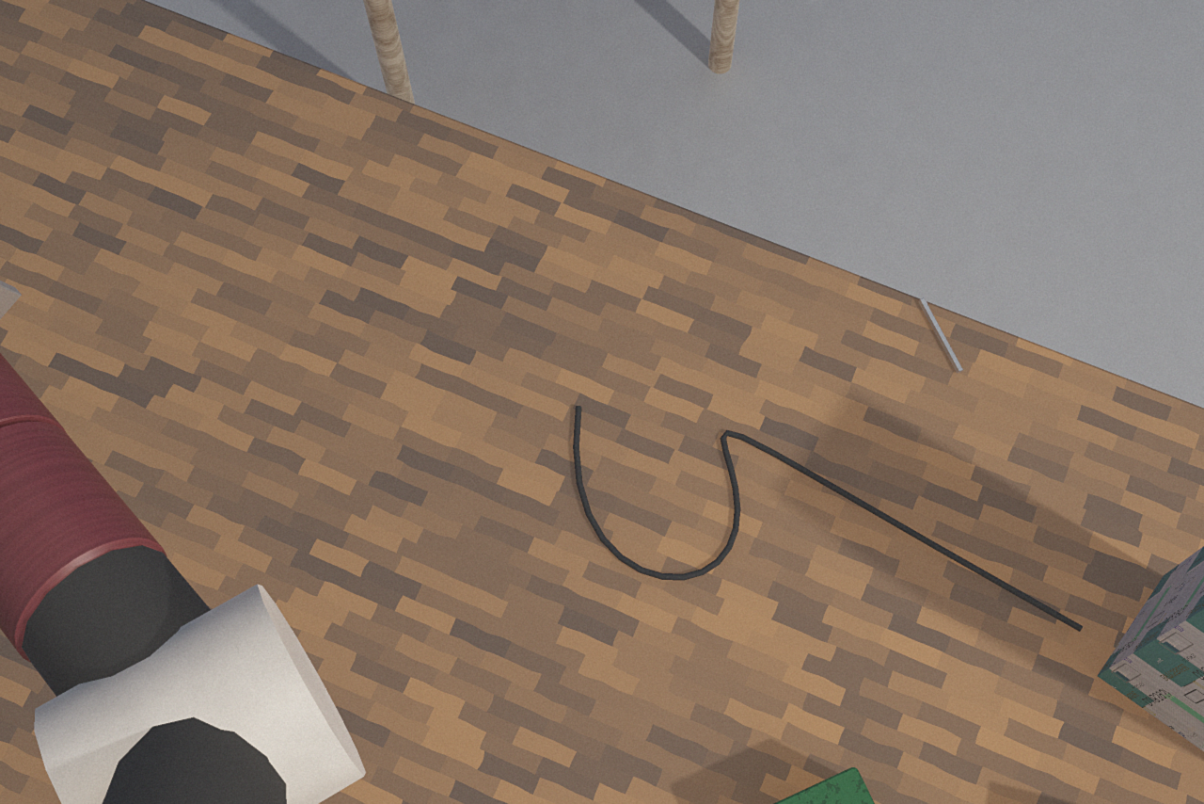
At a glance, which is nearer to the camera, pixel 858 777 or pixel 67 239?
pixel 858 777

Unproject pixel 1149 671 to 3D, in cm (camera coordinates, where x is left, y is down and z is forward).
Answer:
(-27.4, 13.5, 77.6)

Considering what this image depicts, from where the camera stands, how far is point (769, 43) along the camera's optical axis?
1.872 metres

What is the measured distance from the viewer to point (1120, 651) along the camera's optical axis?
31.95 inches

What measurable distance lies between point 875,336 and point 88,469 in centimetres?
47.3

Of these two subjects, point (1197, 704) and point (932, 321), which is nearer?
point (1197, 704)

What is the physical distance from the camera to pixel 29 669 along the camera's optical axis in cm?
83.5

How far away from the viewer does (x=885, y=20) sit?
188.2 centimetres

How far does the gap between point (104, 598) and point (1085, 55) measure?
1595mm

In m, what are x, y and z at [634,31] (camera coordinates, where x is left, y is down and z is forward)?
(-0.039, -0.448, 1.879)

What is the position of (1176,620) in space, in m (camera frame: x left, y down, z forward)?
(-0.267, 0.102, 0.722)

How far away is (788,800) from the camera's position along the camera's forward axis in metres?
0.771

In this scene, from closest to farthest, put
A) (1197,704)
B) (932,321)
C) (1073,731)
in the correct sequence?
(1197,704), (1073,731), (932,321)

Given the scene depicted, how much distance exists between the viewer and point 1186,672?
74.7 centimetres

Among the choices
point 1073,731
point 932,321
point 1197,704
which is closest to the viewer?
point 1197,704

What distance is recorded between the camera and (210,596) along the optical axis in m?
0.848

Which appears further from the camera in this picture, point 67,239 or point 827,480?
point 67,239

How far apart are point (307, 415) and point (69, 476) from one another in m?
0.308

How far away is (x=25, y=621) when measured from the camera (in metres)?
0.553

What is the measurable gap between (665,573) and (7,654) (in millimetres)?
358

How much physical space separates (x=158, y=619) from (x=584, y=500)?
1.154 ft

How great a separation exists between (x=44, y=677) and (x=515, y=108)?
4.493 feet

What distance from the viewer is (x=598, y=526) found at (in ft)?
2.812
